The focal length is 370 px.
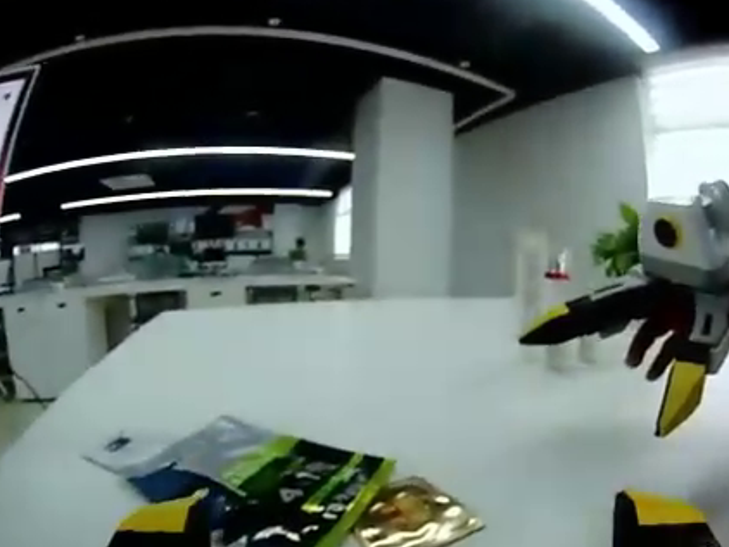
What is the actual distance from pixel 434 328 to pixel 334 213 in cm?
515.5

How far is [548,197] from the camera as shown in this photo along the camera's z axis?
2.96 m

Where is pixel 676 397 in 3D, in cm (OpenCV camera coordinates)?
(17.8, 6.4, 14.4)

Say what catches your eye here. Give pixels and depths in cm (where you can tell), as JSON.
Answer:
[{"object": "gold foil sachet", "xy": [422, 521], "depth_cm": 15.6}, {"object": "white table", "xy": [406, 399], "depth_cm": 34.0}, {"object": "green-black sachet", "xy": [299, 506], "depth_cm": 16.9}, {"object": "potted plant", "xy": [626, 237], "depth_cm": 92.1}, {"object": "bottles", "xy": [553, 287]}, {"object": "grey-blue packet", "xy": [171, 454], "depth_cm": 21.4}]

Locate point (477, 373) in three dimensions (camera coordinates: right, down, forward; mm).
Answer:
(139, 122, 422)

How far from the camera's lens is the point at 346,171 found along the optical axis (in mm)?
5612

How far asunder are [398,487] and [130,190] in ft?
20.49

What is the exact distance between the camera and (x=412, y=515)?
0.16 metres

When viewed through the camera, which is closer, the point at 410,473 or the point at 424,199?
the point at 410,473

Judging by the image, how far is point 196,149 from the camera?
4.25 meters

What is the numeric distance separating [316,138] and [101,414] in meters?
4.79

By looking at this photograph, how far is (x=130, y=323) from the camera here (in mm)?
2762

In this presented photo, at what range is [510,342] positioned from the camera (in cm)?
59.0

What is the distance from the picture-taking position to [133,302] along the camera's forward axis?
2.88m

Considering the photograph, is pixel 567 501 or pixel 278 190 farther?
pixel 278 190

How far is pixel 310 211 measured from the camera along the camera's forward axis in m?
5.74

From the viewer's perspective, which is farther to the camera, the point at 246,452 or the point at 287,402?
the point at 287,402

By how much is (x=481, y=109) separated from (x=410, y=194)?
4.745 feet
